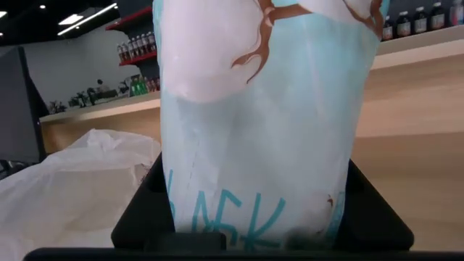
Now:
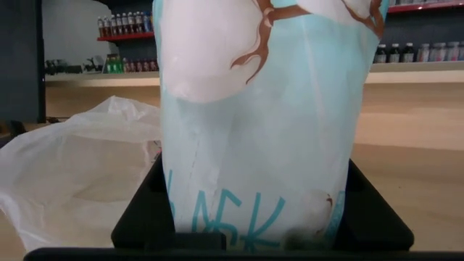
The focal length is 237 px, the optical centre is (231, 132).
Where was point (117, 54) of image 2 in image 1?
[139, 74]
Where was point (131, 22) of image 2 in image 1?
[145, 43]
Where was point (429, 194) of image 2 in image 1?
[409, 194]
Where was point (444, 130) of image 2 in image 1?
[441, 112]
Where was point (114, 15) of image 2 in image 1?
[130, 39]
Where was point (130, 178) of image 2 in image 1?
[117, 204]
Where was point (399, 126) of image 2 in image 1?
[387, 114]
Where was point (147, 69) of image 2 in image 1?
hidden
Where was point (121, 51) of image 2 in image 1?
[142, 71]
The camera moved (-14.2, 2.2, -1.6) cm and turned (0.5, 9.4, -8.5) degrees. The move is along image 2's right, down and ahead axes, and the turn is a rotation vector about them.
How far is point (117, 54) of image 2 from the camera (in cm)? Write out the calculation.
Match in image 1: (139, 74)
Lens distortion: small
With the camera's turn undone = (139, 74) rotated by (-0.5, -9.4, 8.5) degrees = (102, 55)
Shift in x = 102 - 117 = -15 px
Pixels from centre = 102 - 231 = -129 px
Depth = (focal length × move right - pixels from centre × move ahead) / shift = (237 × (-14.2) - (-129) × (-1.6)) / (-15) = (-3365.4 - 206.4) / (-15) = -3571.8 / (-15) = 238.1 cm
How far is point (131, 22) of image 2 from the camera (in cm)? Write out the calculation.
Match in image 1: (145, 43)
Lens distortion: small
With the camera's turn undone = (145, 43) rotated by (-0.5, -9.4, 8.5) degrees = (114, 23)
Shift in x = 114 - 131 = -17 px
Pixels from centre = 114 - 231 = -117 px
Depth = (focal length × move right - pixels from centre × move ahead) / shift = (237 × (-14.2) - (-117) × (-1.6)) / (-17) = (-3365.4 - 187.2) / (-17) = -3552.6 / (-17) = 209.0 cm
